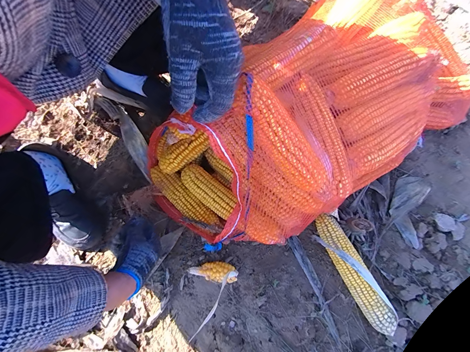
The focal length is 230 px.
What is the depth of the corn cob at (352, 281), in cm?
47.2
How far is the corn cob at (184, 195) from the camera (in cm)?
49.7
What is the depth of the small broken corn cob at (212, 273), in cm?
47.7
